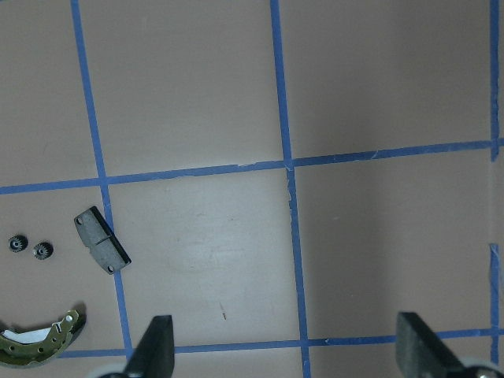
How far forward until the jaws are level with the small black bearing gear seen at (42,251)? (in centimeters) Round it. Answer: 32
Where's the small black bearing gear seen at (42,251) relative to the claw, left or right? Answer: left
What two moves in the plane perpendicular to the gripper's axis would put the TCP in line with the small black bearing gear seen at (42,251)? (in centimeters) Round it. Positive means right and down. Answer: [-29, 6]
